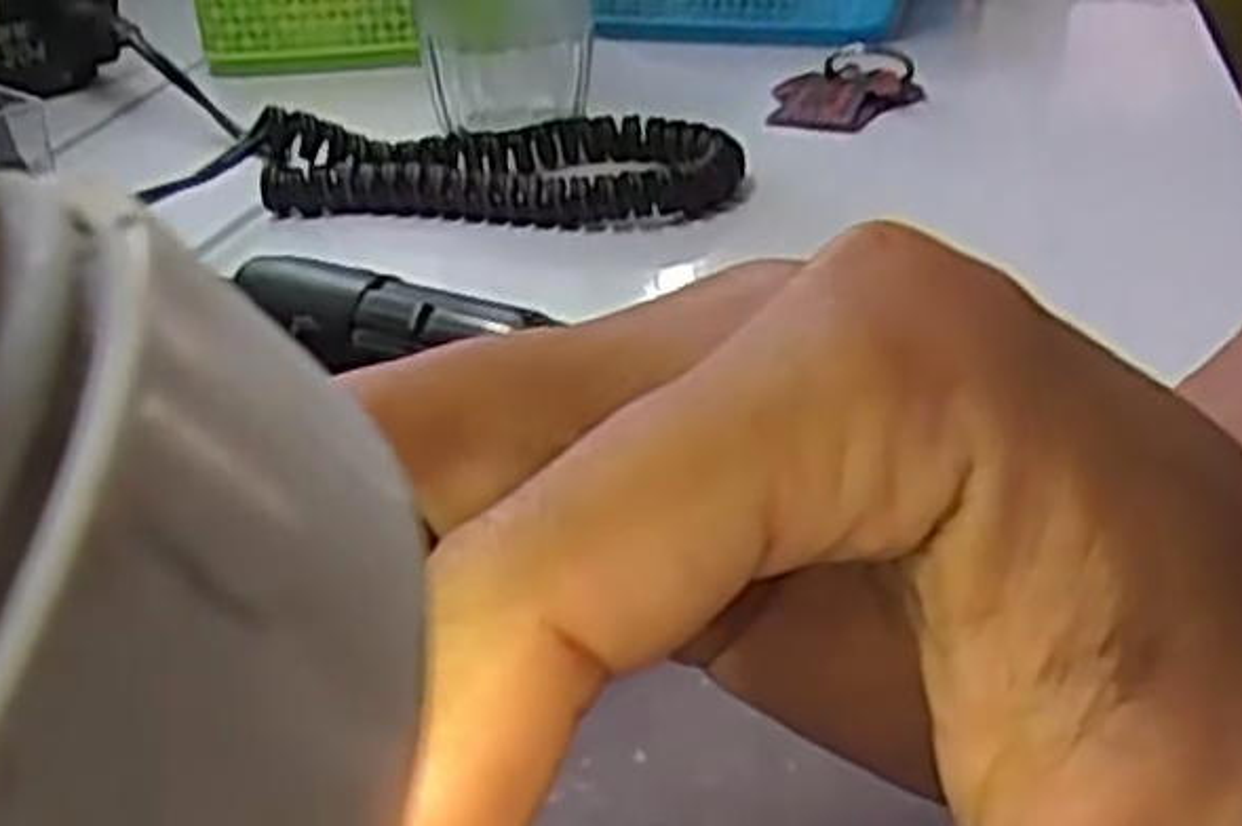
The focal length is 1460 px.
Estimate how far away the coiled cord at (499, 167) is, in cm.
45.1
